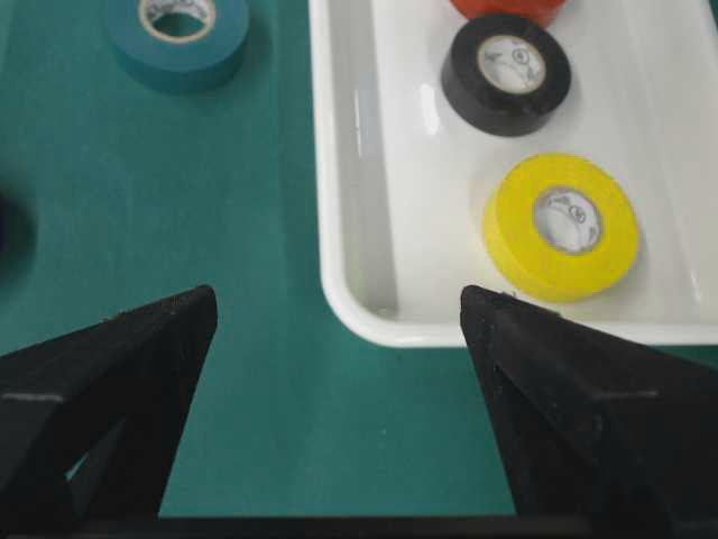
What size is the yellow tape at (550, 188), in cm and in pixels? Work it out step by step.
Real size ≈ 7.1 cm
Edge pixels: (508, 176), (615, 284)
Size in pixels = sqrt((615 - 508)^2 + (284 - 176)^2) = 152 px
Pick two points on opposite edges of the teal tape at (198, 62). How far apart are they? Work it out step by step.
Real size ≈ 6.0 cm
Edge pixels: (113, 46), (241, 46)
Size in pixels = 241 - 113 = 128 px
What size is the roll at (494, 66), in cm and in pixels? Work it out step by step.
Real size ≈ 6.3 cm
Edge pixels: (456, 35), (551, 112)
Size in pixels = sqrt((551 - 456)^2 + (112 - 35)^2) = 122 px
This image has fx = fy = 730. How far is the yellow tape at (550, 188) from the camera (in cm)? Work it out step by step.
Depth = focal length * real size / size in pixels = 730 * 7.1 / 152 = 34.1 cm
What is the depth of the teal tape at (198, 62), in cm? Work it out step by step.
Depth = focal length * real size / size in pixels = 730 * 6.0 / 128 = 34.2 cm
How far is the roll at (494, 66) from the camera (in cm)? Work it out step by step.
Depth = focal length * real size / size in pixels = 730 * 6.3 / 122 = 37.7 cm
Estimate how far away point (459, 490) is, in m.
0.313
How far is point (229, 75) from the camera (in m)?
0.364
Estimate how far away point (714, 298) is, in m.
0.364
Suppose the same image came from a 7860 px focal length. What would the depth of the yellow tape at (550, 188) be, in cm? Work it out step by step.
Depth = focal length * real size / size in pixels = 7860 * 7.1 / 152 = 367.1 cm
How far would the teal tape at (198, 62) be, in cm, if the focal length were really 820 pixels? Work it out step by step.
Depth = focal length * real size / size in pixels = 820 * 6.0 / 128 = 38.4 cm
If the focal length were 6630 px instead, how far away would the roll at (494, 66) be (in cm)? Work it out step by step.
Depth = focal length * real size / size in pixels = 6630 * 6.3 / 122 = 342.4 cm
